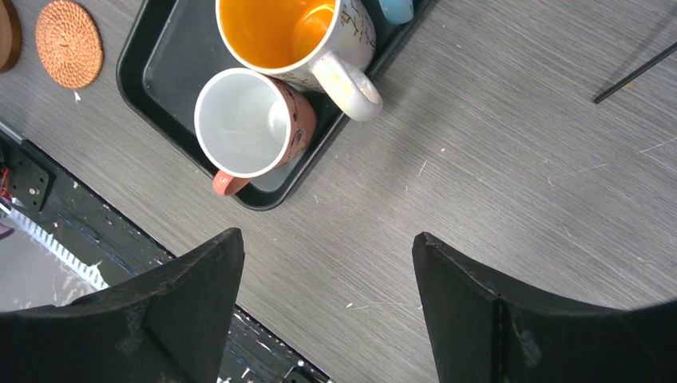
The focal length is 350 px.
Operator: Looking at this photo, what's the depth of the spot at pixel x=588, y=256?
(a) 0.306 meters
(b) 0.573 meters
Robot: a
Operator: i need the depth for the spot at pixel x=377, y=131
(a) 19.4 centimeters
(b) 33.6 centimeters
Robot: b
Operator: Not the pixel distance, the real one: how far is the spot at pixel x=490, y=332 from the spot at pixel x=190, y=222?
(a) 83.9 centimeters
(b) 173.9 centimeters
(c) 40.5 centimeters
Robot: c
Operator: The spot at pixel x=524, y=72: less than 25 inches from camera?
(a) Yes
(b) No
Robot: a
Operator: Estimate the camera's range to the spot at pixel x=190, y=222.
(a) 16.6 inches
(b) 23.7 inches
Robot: a
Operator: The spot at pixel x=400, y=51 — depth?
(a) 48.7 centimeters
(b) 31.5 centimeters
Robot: b
